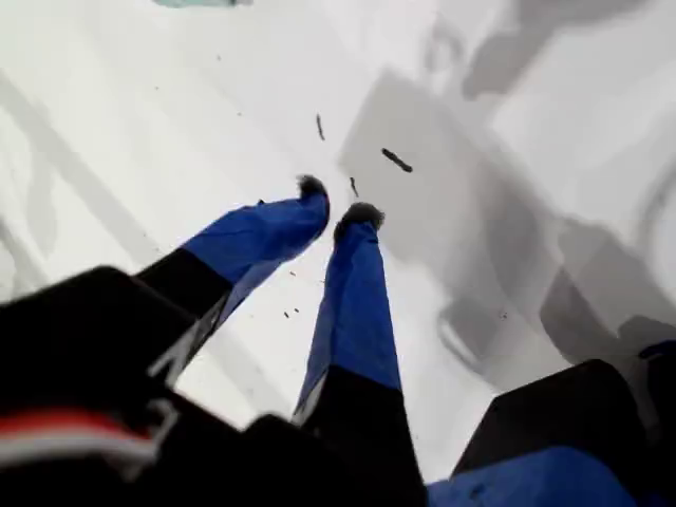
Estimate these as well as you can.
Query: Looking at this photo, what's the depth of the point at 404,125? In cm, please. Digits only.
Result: 21.8
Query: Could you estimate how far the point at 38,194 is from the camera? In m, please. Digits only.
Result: 0.412
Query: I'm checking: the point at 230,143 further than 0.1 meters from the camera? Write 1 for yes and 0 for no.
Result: 1
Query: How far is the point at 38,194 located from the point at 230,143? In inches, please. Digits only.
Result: 8.8
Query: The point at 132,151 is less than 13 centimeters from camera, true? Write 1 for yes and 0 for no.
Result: 0
